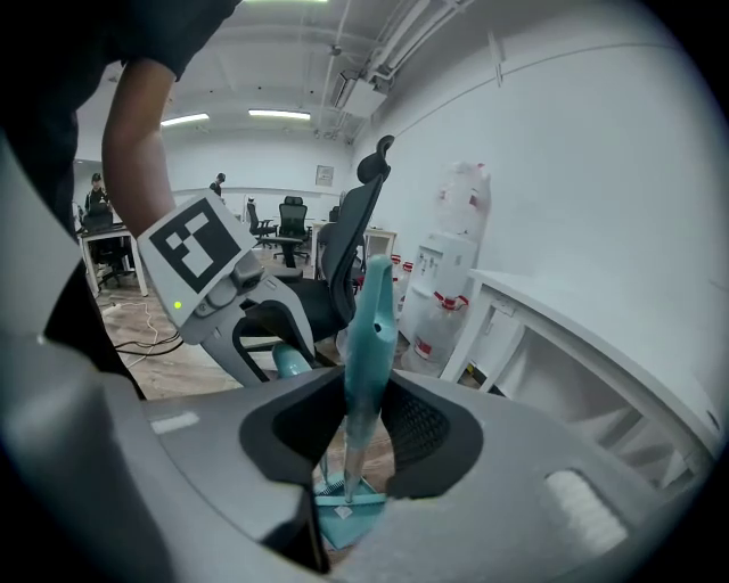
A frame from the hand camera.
* **viewer distance to the slim teal broom handle at pixel (371, 326):** 8 cm
* **the spot at (434, 282) distance from lens:** 104 cm
* **camera range to the spot at (417, 188):** 158 cm
* **the spot at (385, 419) depth estimate:** 9 cm
* **the spot at (317, 256) camera distance:** 155 cm
* **the spot at (305, 157) depth from viewpoint:** 373 cm
* **farther from lens, the spot at (496, 186) or the spot at (385, 301):** the spot at (496, 186)
